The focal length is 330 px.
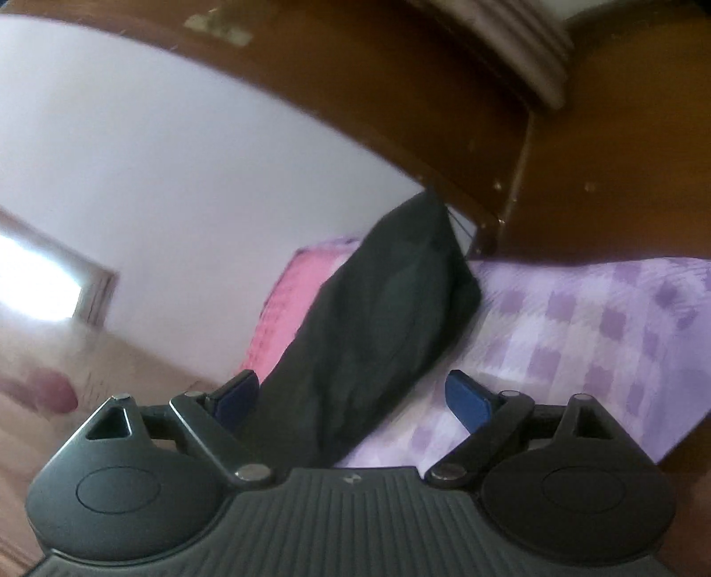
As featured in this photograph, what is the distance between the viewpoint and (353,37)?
660mm

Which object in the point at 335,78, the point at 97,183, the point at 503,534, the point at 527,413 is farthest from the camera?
the point at 335,78

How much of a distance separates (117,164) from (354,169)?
555 mm

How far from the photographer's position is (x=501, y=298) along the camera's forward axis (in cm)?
19.8

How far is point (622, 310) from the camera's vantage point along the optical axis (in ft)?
0.419

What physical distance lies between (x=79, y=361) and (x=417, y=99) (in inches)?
39.58

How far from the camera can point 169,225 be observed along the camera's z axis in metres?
0.600

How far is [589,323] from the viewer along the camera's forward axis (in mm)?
142

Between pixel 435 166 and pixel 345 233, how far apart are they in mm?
291

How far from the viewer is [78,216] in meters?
0.514

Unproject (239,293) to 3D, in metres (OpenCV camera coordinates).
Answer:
(-0.231, -0.003, 0.669)

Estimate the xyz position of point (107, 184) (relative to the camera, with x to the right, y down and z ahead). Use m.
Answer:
(-0.518, -0.236, 0.537)

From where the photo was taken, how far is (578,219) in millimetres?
619

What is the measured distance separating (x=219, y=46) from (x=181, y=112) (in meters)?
0.200

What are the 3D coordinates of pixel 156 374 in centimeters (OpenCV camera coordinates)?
(-40.7, 16.7, 59.5)

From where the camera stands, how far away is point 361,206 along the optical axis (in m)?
0.765

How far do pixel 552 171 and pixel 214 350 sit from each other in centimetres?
94.8

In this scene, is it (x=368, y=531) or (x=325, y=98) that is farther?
(x=325, y=98)

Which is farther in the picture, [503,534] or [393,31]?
[393,31]

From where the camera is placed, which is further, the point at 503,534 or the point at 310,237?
the point at 310,237

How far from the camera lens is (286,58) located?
24.67 inches

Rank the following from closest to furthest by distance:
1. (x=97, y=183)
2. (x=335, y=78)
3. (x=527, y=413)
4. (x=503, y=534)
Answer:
(x=503, y=534) < (x=527, y=413) < (x=97, y=183) < (x=335, y=78)

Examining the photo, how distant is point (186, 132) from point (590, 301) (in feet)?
2.484
